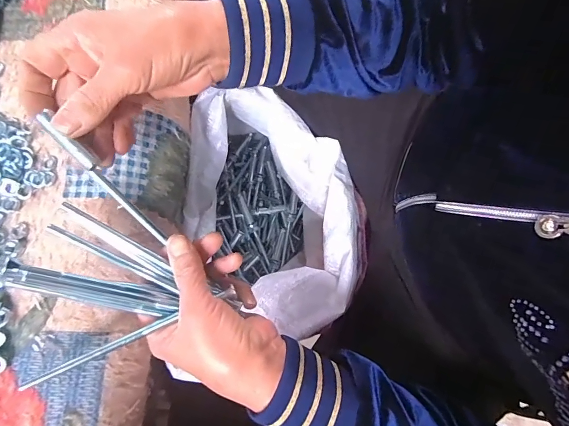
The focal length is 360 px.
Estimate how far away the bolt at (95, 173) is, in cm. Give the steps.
Edges: (40, 113), (166, 241)
Physical span ~ 12.4 cm
Apparent span = sqrt((166 - 40)**2 + (241 - 113)**2) = 180 px
Distance from the camera = focal length * physical span / apparent span = 360 * 12.4 / 180 = 24.8 cm
